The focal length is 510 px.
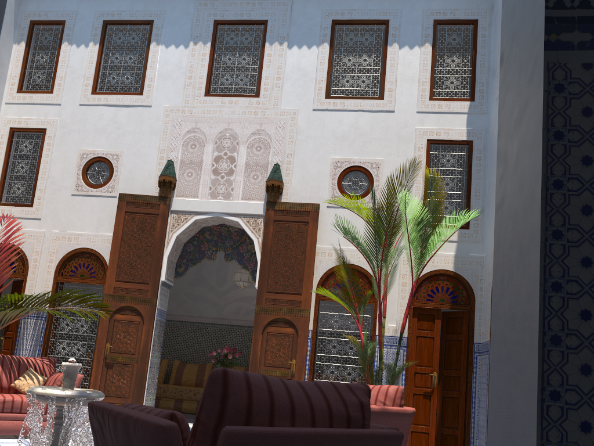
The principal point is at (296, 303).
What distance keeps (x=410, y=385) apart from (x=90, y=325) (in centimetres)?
529

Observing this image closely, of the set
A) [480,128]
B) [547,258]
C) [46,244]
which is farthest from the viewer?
[46,244]

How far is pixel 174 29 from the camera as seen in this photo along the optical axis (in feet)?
19.7

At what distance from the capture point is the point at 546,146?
1.88 feet

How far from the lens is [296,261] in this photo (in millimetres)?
5306

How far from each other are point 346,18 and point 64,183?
12.2 ft

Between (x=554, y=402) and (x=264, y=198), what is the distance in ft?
17.0

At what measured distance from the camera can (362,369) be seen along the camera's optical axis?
460cm

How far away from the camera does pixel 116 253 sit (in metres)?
5.51

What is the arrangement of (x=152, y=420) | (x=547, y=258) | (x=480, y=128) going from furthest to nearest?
(x=480, y=128)
(x=152, y=420)
(x=547, y=258)

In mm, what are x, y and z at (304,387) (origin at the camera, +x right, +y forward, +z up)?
(21, 1395, -231)

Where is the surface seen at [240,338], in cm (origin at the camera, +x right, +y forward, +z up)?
(-85, 767, -53)

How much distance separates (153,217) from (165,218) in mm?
137

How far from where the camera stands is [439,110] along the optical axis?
5448 millimetres

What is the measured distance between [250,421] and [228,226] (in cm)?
477

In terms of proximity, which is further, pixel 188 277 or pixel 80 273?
pixel 188 277

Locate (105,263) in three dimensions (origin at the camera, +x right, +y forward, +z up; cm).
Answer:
(-212, 563, 44)

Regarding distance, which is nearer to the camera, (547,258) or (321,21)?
(547,258)

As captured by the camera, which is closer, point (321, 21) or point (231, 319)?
point (321, 21)

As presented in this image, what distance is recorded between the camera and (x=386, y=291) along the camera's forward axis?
4.31 metres

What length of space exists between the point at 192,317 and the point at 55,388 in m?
5.06

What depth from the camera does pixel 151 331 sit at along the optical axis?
5365 millimetres

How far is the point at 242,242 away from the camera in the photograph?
18.9ft
